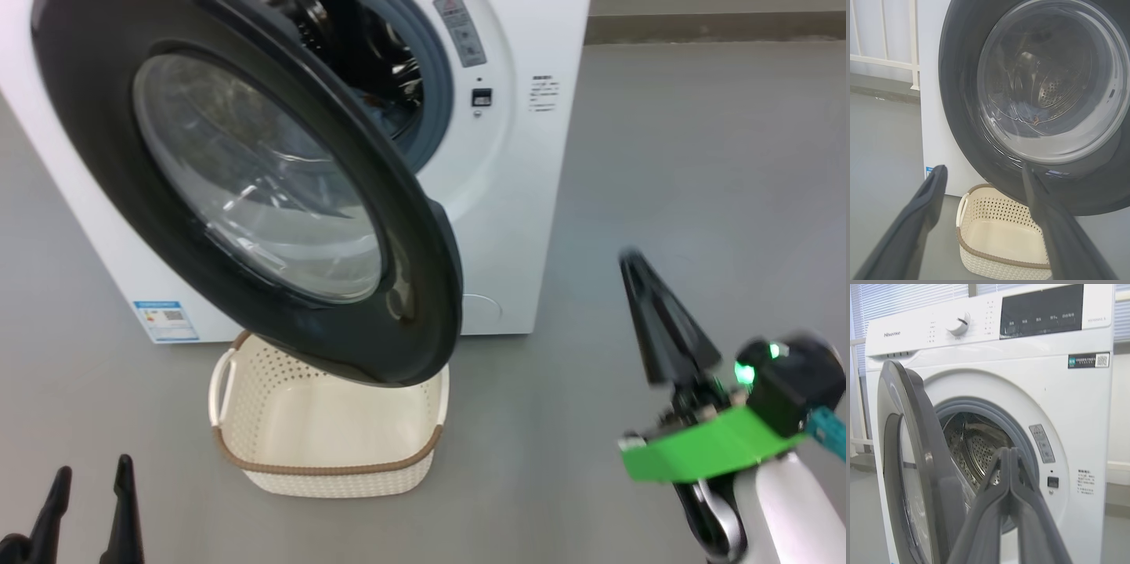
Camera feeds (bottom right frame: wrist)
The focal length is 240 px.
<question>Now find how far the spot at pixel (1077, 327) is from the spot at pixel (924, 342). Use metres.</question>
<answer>Roughly 0.326 m in a straight line.</answer>
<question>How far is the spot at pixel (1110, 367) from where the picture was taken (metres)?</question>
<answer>Approximately 0.365 m.</answer>
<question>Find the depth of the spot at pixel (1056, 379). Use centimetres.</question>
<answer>Maybe 40.6 cm.</answer>
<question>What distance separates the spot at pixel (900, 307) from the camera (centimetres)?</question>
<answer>Somewhere near 157.6 cm.</answer>
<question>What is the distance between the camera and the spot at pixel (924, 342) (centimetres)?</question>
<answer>I'd say 52.7 cm.</answer>
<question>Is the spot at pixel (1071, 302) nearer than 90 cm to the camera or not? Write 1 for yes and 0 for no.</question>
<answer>1</answer>
